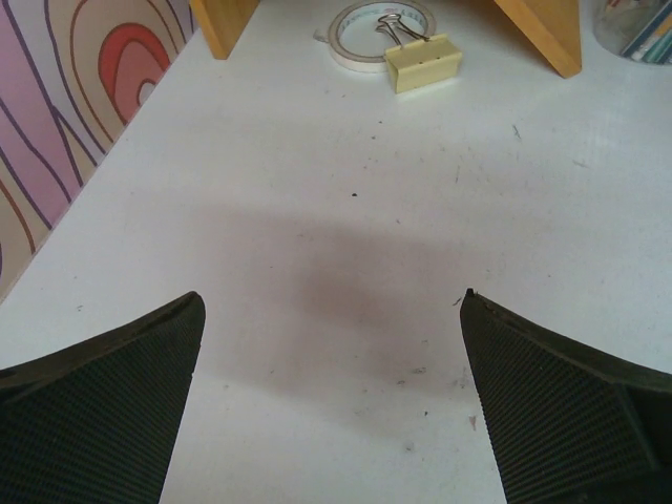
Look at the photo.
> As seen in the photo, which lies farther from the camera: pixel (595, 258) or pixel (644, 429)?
Pixel (595, 258)
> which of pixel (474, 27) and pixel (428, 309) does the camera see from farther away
Pixel (474, 27)
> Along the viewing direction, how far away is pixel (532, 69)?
32.0 cm
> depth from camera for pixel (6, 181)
31.8 cm
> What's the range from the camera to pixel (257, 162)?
30.5 cm
